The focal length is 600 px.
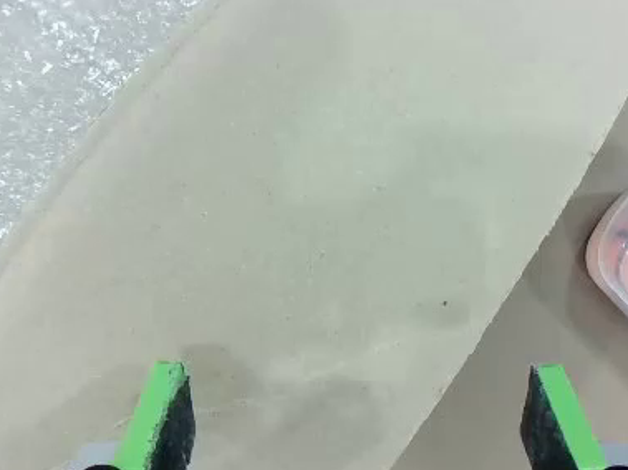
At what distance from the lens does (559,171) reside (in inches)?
7.18

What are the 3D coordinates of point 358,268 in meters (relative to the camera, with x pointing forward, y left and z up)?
(0.166, -0.012, -0.009)

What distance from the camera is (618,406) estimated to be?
254 millimetres

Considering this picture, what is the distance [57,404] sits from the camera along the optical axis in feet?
0.479

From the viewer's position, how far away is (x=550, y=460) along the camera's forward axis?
107mm

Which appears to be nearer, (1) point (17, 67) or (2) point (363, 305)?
(2) point (363, 305)

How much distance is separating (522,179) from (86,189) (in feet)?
0.417

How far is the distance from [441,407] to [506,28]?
0.157m

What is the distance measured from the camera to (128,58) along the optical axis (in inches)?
9.32

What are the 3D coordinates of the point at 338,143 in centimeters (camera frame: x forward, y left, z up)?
(16.0, -0.7, 2.5)

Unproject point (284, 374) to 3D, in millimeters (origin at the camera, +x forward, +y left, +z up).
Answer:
(163, 9, -39)

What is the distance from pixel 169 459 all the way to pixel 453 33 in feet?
0.448

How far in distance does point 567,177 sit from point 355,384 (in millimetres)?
95

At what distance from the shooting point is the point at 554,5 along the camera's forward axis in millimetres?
176

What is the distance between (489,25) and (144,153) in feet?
0.354

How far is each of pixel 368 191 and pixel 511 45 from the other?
0.066 m

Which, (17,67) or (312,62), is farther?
(17,67)

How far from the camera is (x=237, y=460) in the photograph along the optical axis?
16.2 centimetres

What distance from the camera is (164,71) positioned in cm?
14.6

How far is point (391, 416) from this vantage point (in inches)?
6.84

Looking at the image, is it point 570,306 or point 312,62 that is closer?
point 312,62
